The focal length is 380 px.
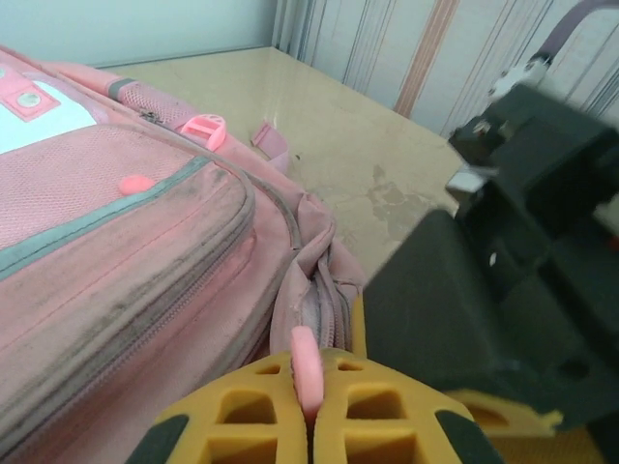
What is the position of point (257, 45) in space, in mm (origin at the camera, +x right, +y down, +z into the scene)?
(-93, -358, 724)

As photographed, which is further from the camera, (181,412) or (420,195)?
(420,195)

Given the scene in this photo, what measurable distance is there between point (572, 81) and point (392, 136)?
0.735 ft

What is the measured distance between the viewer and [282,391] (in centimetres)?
7.1

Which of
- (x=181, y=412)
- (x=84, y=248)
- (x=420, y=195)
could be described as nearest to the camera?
(x=181, y=412)

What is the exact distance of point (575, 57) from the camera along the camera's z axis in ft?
1.463

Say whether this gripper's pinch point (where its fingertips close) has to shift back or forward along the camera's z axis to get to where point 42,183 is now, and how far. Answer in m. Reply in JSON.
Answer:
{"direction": "forward", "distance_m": 0.100}

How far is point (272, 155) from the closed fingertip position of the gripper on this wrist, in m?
0.321

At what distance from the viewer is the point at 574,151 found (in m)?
0.079

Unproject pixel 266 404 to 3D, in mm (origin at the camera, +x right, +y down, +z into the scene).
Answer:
(-8, 33, 72)

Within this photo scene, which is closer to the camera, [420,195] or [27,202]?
[27,202]

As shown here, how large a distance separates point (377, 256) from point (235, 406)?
25.2 centimetres

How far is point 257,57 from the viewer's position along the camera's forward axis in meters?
0.595

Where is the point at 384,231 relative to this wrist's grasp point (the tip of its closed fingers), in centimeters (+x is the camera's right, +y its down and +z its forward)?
(6.8, -3.5, 24.7)

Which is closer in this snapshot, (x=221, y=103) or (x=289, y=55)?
(x=221, y=103)

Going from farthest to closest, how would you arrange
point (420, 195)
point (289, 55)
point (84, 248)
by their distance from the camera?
1. point (289, 55)
2. point (420, 195)
3. point (84, 248)

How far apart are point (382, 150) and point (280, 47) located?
36.8 centimetres

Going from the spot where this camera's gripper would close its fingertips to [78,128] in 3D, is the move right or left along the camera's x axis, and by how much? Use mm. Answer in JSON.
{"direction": "left", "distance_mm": 143}

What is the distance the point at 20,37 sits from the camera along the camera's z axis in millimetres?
429

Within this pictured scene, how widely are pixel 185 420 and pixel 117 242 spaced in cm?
13.3

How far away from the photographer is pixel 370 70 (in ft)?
2.019

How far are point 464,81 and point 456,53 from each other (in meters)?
0.040

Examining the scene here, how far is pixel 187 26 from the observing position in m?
0.585

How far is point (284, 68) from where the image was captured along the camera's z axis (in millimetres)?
585

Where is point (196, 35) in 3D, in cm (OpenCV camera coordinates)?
(-17.7, -31.8, 60.7)

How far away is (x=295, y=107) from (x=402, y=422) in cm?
46.9

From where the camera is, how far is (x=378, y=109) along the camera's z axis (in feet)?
1.787
